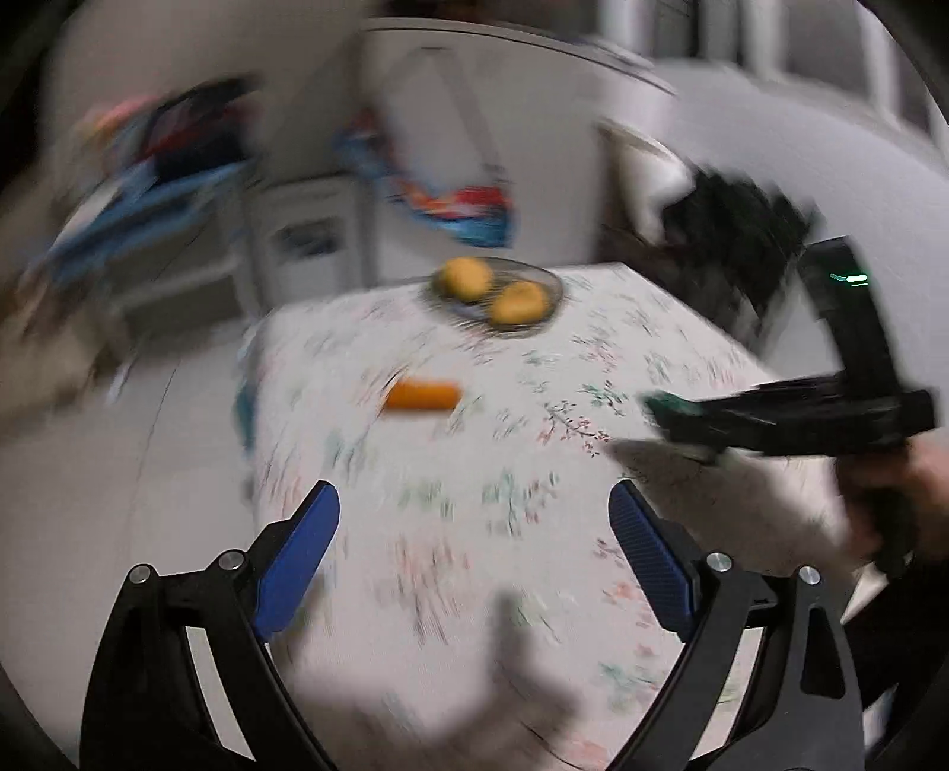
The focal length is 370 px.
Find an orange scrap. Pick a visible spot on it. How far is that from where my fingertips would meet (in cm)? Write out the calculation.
Where the fingertips would meet: at (471, 481), depth ~ 13.1 cm
Orange scrap: at (422, 396), depth ~ 24.6 cm
Forward = object depth - fingertip depth = 24.6 - 13.1 = 11.5 cm
Right of the fingertips ~ -3.4 cm
Down from the fingertips ~ -2.8 cm
Total distance = sqrt(forward**2 + right**2 + down**2) = sqrt(11.5**2 + (-3.4)**2 + (-2.8)**2) = 12.3 cm
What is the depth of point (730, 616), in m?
0.047
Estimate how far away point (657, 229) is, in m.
1.064
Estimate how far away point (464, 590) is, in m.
0.159
